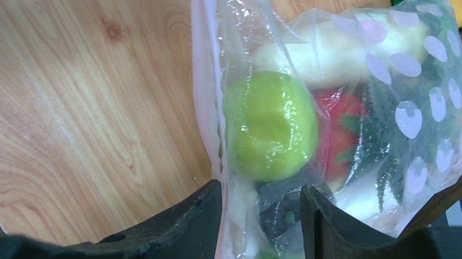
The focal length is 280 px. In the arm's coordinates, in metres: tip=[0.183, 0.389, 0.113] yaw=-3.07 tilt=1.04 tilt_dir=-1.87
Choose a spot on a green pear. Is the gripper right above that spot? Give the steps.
Green pear: pixel (271, 130)
Spot straight below the gripper: (246, 185)
Error right in the picture ≈ 0.010 m
Error up in the picture ≈ 0.031 m
Picture right, in the arm's axes = (cos(yaw), sin(yaw)) = (cos(-3.07), sin(-3.07)) = (-0.997, -0.072)
Picture up, in the arm's axes = (-sin(yaw), cos(yaw)) = (0.072, -0.997)
Move = error right · picture right + error up · picture up = 0.010 · (-0.997, -0.072) + 0.031 · (0.072, -0.997) = (-0.008, -0.032) m
Goal = tip + move = (0.183, 0.389) + (-0.008, -0.032) = (0.175, 0.357) m
Length of the move = √((-0.008)² + (-0.032)²) = 0.033 m
Lined up (within 0.02 m)? 0.033 ≥ 0.02, so no
